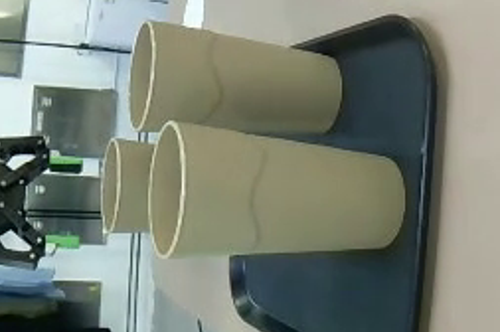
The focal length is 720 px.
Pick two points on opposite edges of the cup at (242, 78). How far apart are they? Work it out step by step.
Real span ≈ 16.6 cm
Edge pixels: (131, 75), (341, 81)
Span in pixels = √((341 - 131)² + (81 - 75)²) = 210 px
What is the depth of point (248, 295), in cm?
72.9
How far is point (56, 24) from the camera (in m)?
4.120
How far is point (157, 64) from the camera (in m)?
0.489
